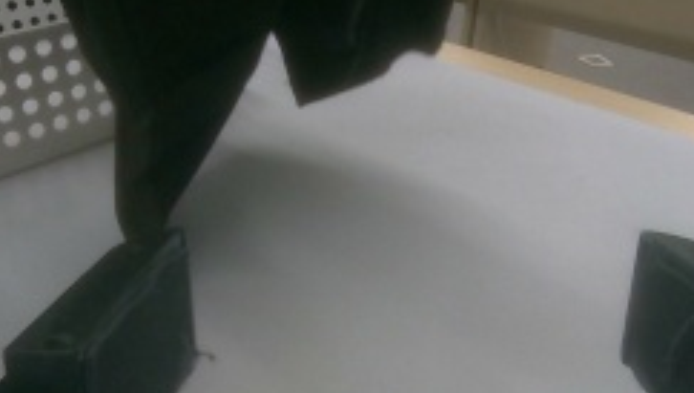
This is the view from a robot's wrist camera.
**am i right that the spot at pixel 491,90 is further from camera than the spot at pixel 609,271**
Yes.

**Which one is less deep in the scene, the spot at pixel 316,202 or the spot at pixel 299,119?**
The spot at pixel 316,202.

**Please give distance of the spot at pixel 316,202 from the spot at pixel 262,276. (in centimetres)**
7.0 centimetres.

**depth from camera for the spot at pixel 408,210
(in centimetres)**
35.5 centimetres.

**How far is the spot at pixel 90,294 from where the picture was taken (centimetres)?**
7.6 centimetres.

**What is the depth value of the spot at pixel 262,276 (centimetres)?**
30.3 centimetres.

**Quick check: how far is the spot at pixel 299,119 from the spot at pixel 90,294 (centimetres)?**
37.3 centimetres.

